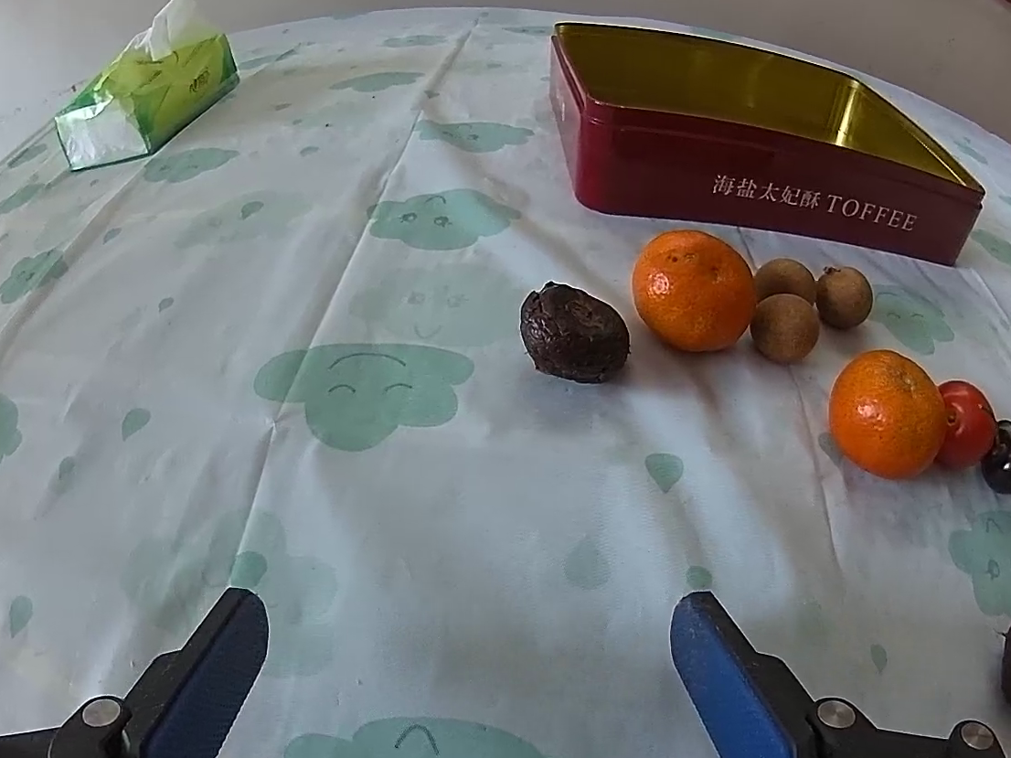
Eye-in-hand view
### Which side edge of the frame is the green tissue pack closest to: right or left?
left

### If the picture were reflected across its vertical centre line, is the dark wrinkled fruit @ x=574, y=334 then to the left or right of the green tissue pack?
left

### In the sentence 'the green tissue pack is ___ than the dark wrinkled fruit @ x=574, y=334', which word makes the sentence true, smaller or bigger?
bigger

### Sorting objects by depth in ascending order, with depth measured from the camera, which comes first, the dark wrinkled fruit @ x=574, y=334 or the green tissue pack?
the dark wrinkled fruit

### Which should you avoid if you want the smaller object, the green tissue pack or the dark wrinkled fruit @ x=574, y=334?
the green tissue pack

